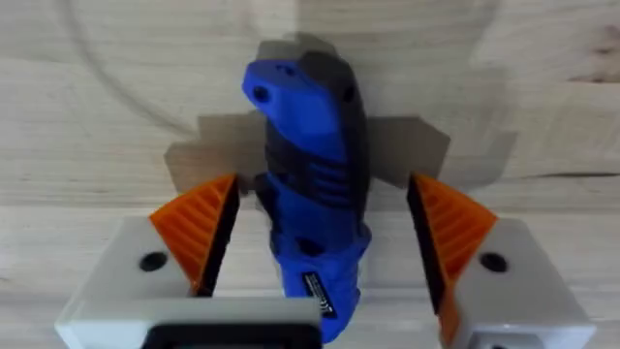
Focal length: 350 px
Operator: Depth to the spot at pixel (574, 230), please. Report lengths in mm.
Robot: 242
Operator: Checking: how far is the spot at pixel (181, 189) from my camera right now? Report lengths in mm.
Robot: 203
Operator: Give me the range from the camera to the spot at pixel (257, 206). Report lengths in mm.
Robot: 213
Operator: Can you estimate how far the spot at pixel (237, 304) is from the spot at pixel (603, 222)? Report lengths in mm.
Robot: 251
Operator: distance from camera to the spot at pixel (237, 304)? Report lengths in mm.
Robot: 118
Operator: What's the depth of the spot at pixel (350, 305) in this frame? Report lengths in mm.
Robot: 221
